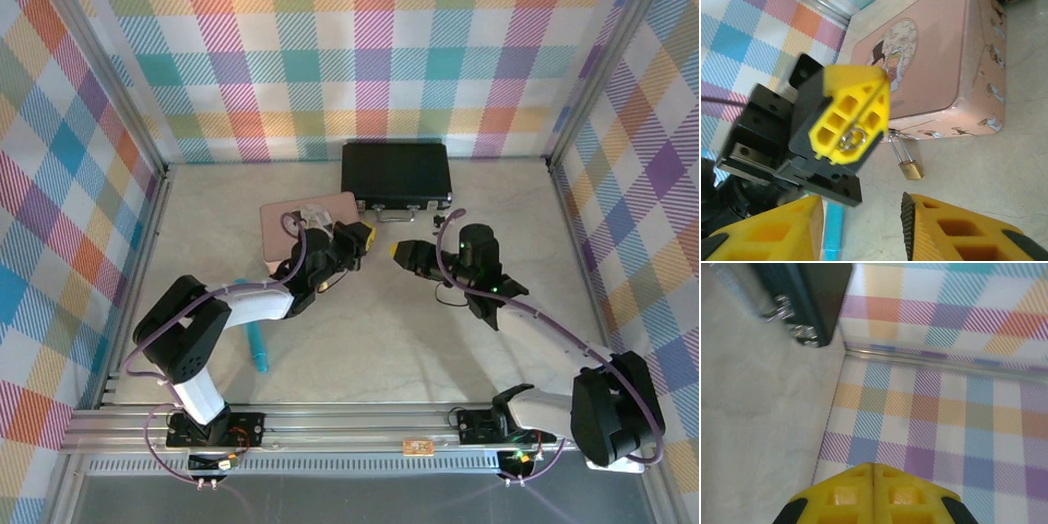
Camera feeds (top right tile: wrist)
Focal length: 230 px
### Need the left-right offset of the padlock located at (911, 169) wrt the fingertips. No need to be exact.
It's 7 cm to the right.

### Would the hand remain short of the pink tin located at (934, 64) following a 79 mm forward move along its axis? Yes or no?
yes

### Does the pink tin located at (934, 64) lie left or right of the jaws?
My answer: right.

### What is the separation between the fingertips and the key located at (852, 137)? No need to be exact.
Around 6 cm, I'd say.

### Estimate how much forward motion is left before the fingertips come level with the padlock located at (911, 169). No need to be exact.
19 cm forward.

